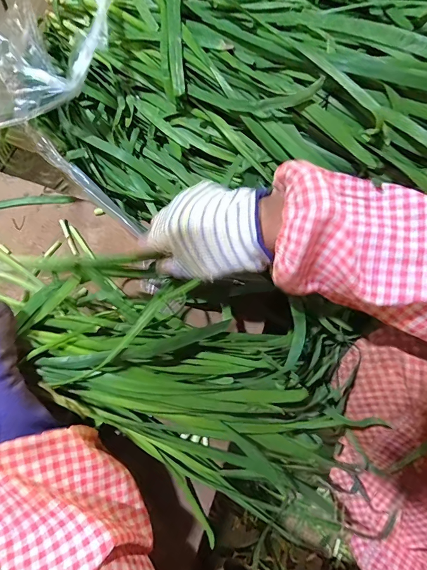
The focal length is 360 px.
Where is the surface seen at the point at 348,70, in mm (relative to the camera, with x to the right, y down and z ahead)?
(108, -174, 302)

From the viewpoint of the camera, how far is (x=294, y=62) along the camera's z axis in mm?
326

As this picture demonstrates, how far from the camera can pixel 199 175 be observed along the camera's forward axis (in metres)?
0.407

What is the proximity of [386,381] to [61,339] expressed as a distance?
33.4 cm

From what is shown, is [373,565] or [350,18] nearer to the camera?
[350,18]

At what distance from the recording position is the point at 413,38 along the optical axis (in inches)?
11.77

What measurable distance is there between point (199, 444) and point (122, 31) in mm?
444

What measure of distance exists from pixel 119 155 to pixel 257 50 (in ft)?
0.560

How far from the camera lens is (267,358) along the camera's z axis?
0.374 meters

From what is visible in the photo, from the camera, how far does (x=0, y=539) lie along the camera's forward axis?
23.4 centimetres

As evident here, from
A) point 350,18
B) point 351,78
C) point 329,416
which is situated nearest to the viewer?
point 351,78

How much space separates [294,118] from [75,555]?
380 millimetres

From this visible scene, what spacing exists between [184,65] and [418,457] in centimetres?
45.6

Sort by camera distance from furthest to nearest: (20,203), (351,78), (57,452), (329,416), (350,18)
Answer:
1. (20,203)
2. (329,416)
3. (350,18)
4. (351,78)
5. (57,452)

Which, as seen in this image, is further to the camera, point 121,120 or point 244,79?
point 121,120

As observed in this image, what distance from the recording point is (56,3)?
1.357 ft

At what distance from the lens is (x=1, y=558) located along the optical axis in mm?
225

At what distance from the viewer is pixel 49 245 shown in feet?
1.440

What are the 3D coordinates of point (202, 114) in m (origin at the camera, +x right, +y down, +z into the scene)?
(-0.013, -0.177, 0.375)

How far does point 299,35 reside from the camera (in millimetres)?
330

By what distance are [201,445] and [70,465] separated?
135 mm

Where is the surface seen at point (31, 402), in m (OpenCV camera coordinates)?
(-0.147, 0.094, 0.279)

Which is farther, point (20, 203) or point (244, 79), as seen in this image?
point (20, 203)
